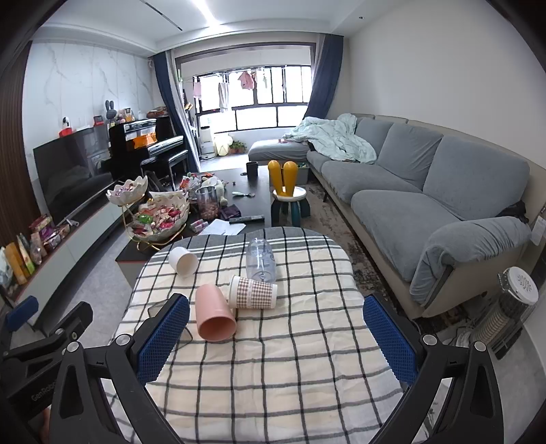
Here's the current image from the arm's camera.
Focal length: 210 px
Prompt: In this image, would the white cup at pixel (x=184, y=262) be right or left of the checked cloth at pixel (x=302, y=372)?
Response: left

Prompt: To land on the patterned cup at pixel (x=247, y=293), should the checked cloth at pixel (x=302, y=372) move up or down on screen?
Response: up

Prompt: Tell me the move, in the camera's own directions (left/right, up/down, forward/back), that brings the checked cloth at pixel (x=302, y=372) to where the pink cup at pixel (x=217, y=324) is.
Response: 15.8 cm left, 6.0 cm up, 7.0 cm forward

